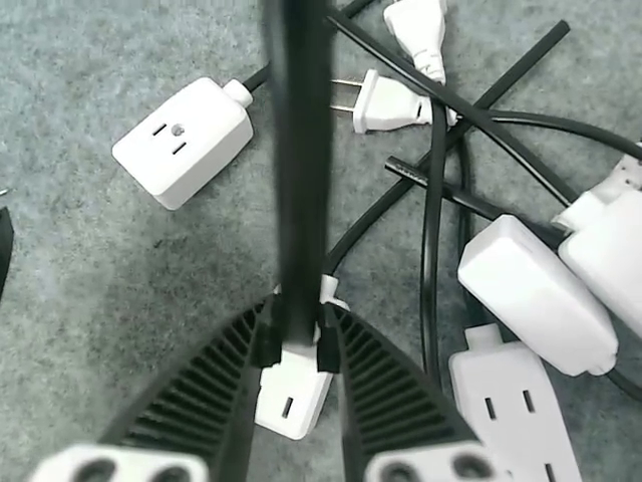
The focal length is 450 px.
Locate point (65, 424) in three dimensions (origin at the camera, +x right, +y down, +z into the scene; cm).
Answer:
(-10.7, 7.4, 18.3)

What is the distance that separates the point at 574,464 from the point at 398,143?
12.5 centimetres

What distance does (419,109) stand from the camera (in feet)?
0.56

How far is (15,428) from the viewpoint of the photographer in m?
0.19

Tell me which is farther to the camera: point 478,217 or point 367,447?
point 478,217

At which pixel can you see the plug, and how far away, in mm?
(390, 102), 172 mm

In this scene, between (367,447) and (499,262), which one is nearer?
(367,447)

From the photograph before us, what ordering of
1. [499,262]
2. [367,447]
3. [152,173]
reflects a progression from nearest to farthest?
1. [367,447]
2. [499,262]
3. [152,173]

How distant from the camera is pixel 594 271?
136 mm

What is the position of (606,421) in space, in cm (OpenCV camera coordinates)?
(9.4, 6.1, 15.4)

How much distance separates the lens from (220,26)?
0.20 meters

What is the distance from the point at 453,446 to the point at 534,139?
0.13m

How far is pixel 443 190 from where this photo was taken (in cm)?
16.5

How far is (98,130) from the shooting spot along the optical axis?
20.5cm

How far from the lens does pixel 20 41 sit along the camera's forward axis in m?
0.22

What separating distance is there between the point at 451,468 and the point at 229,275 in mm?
127

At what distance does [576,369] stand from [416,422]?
0.258ft

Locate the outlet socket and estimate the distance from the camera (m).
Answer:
(183, 126), 0.176 m

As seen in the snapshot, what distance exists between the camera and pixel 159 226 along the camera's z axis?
192mm

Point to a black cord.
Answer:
[297,152]
